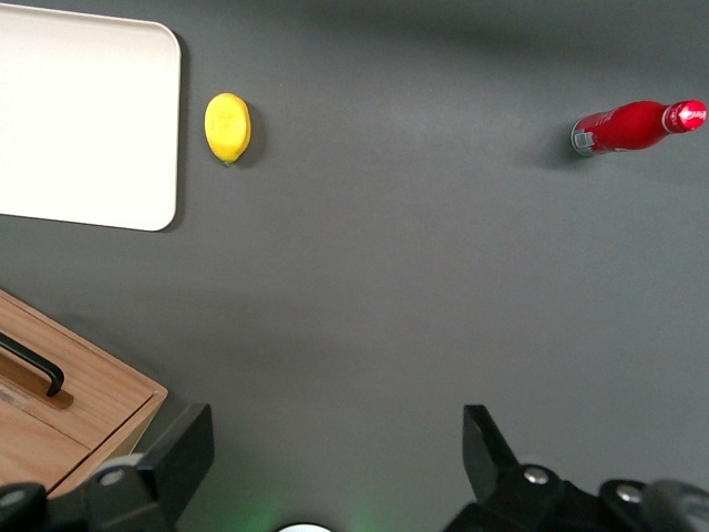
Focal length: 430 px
Question: Along the viewing direction, how far away is the spot at (562,366), in centimetres? Format: JSON
Answer: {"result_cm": 64.0}

Question: Looking at this photo, what's the depth of the spot at (556,425), in centimetres? Format: JSON
Answer: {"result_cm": 65.9}

Question: What's the distance to the spot at (162,484) from the camera position, in centimetres? Format: JSON
Answer: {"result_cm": 11.0}

Question: From the camera, how far is the spot at (584,105), in centimetres? Format: JSON
Answer: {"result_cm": 57.0}

